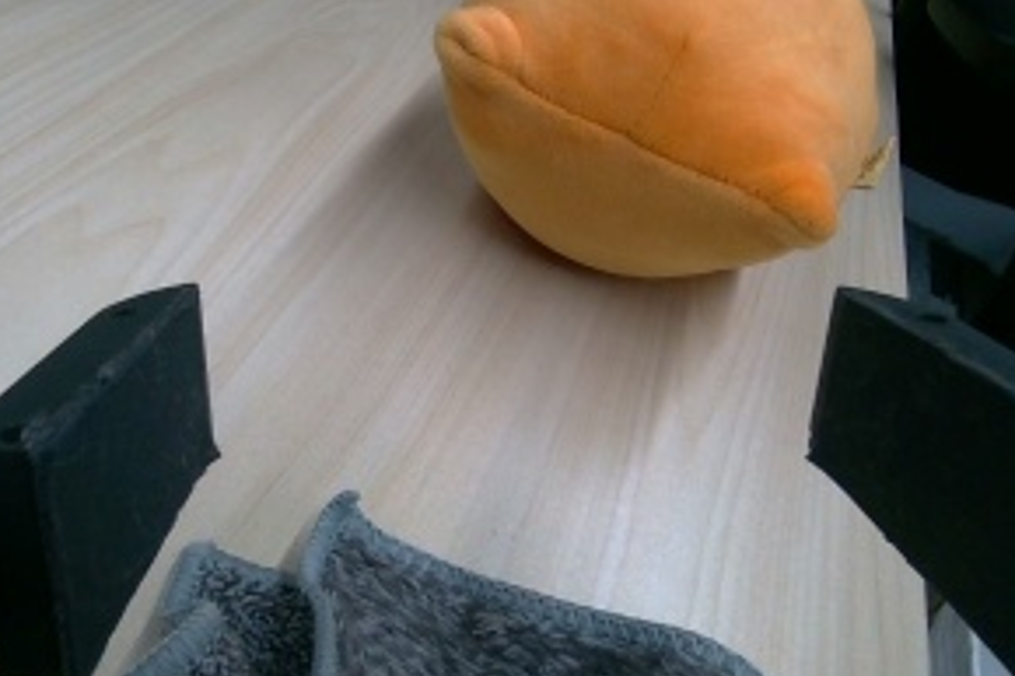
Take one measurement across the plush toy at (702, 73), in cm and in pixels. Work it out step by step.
Actual size ≈ 12.0 cm
Edges: (453, 123), (872, 40)
Size in the image = √((872 − 453)² + (123 − 40)²) = 427 px
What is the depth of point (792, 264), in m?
0.28
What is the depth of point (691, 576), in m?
0.19
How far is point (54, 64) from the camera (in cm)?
26.3
